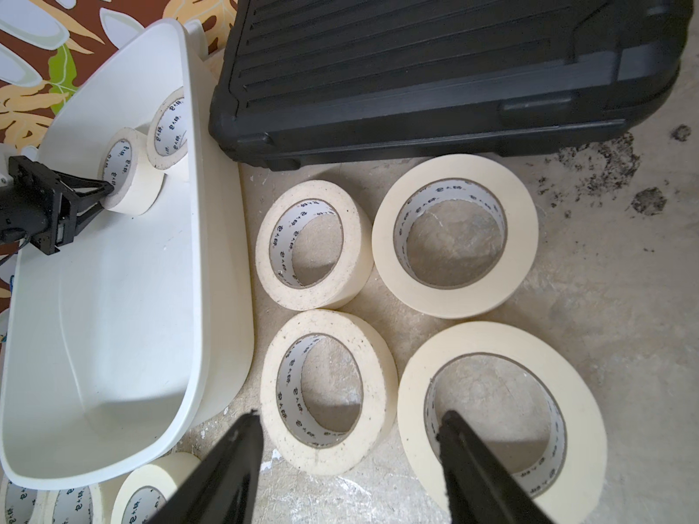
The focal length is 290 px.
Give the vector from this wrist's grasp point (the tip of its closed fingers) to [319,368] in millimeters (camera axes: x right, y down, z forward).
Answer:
(-28, 44, 185)

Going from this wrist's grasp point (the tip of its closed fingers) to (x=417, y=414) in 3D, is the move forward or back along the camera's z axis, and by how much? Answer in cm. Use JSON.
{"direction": "forward", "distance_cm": 10.9}

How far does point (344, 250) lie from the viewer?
251mm

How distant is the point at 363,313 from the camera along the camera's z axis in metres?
0.272

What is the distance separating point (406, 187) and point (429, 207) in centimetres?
3.6

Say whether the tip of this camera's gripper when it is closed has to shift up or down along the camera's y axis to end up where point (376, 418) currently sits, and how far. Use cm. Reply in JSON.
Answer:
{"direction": "down", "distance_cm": 5.6}

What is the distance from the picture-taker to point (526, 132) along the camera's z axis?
206 mm

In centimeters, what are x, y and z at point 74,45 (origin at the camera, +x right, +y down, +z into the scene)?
(-43.4, -31.9, 45.8)

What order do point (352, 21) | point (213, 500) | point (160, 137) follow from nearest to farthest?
point (213, 500)
point (352, 21)
point (160, 137)

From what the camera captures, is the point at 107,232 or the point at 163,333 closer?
the point at 163,333

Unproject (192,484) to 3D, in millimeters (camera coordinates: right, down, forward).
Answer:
(-35, 47, 66)

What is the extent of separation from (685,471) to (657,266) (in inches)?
4.47

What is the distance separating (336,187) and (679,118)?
0.250 meters

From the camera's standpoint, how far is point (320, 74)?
0.812ft

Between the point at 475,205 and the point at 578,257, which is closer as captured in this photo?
the point at 578,257

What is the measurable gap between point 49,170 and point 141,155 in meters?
0.099

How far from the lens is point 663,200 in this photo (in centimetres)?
20.1

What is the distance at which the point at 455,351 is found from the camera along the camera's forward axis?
20.2 cm

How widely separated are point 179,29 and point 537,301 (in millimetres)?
442

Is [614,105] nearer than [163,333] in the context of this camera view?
Yes

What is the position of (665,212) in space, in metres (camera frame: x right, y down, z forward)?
(0.212, -0.031, 0.200)

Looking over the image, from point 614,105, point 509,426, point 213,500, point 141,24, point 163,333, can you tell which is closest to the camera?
point 213,500

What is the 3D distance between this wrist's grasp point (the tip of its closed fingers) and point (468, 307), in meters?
0.138

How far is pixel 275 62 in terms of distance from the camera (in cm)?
27.5

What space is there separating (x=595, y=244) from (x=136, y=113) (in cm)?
59.9

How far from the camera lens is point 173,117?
41.7 centimetres

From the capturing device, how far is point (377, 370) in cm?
22.0
